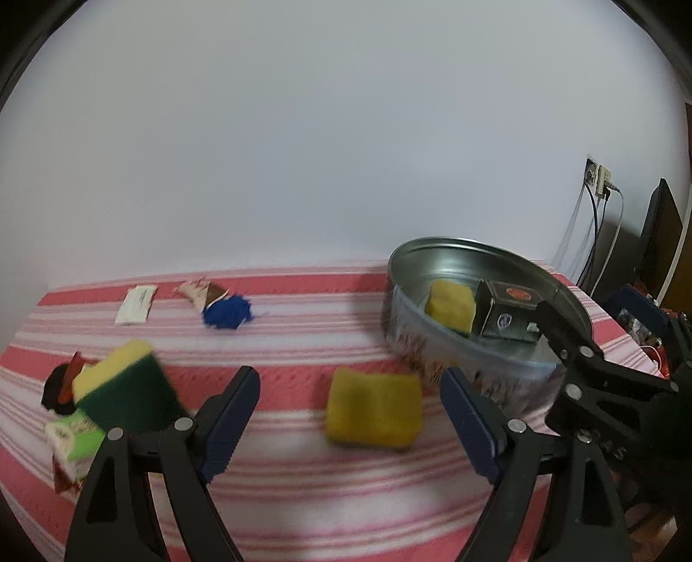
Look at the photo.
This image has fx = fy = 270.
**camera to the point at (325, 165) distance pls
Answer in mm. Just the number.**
328

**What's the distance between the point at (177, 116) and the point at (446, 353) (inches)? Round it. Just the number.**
16

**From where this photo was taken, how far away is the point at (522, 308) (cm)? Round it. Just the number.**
25

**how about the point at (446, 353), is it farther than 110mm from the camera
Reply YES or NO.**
YES.

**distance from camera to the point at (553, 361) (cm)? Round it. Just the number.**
23

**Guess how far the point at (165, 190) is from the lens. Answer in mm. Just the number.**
293

